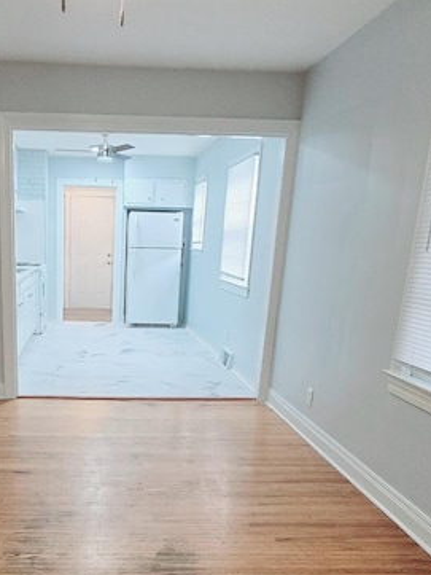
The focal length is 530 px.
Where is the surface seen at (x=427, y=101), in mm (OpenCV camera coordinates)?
(914, -784, 2948)

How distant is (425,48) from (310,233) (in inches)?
51.5

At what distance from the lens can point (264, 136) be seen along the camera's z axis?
4450 millimetres

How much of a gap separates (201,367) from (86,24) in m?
3.44

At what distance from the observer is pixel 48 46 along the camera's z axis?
12.2ft

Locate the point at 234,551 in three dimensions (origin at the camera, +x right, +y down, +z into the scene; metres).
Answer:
(0.09, 1.15, 2.15)

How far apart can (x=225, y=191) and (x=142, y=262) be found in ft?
7.00

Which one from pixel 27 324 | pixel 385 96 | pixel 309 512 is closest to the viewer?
pixel 309 512

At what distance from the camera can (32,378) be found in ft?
15.8

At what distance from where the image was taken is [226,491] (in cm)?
275

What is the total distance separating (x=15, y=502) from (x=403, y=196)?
2461mm

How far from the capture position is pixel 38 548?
1955mm

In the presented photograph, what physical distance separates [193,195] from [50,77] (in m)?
4.44

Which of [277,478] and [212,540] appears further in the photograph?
[277,478]

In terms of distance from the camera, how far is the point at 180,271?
8367mm

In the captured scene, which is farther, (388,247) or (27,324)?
(27,324)

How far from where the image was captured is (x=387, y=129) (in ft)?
10.7

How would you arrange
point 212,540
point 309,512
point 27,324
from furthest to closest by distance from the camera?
1. point 27,324
2. point 309,512
3. point 212,540

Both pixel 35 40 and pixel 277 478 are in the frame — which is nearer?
pixel 277 478

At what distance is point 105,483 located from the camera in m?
2.65

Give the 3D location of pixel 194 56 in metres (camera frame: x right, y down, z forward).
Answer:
(-0.21, -1.46, 4.01)

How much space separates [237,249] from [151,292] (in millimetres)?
2633

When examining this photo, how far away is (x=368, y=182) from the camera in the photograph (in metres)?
3.38
